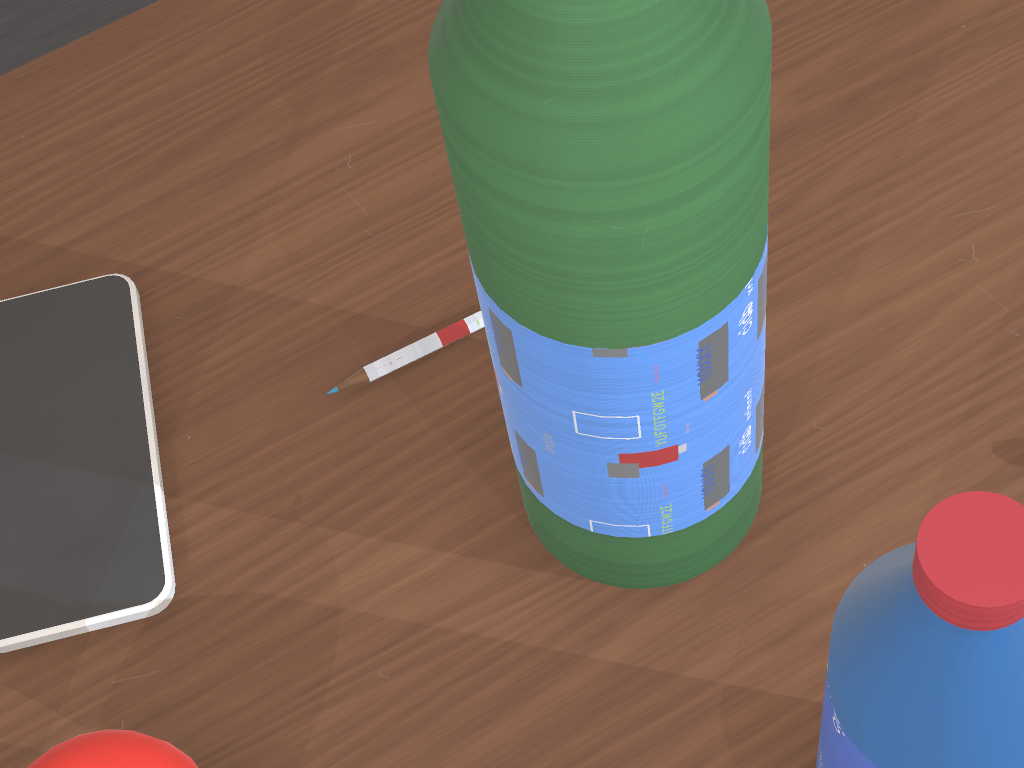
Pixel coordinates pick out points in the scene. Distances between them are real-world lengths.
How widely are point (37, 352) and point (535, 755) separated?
26.1 cm

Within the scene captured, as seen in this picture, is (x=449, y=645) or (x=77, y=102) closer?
(x=449, y=645)

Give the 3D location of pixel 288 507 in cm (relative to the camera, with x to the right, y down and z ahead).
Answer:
(-8.3, 4.6, 65.1)

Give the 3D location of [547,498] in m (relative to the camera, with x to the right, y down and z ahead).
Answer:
(0.012, 0.038, 0.586)

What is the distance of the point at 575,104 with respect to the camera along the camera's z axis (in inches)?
16.28

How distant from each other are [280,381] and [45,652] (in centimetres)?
13.5

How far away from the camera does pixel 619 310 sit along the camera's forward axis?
47.1 centimetres

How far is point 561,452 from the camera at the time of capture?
0.55m

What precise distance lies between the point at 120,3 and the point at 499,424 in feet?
4.35

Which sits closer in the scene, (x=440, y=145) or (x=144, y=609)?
(x=144, y=609)

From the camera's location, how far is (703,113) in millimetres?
420

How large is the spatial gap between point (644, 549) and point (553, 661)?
5.3 cm

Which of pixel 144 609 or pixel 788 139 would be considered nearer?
pixel 144 609

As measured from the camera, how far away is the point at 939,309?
2.183 feet

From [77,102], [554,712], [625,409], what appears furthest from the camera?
[77,102]

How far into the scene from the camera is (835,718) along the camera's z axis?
1.535 ft

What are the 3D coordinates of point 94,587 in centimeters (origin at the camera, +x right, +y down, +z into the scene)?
(-15.1, 7.4, 63.2)

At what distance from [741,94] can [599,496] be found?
17.6 cm

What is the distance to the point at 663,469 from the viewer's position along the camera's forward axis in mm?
546

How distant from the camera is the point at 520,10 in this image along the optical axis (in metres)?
0.41

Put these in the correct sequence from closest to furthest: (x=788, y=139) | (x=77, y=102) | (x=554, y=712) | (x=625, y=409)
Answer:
(x=625, y=409), (x=554, y=712), (x=788, y=139), (x=77, y=102)

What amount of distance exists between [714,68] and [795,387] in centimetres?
25.4

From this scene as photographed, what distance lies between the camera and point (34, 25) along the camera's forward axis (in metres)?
1.85
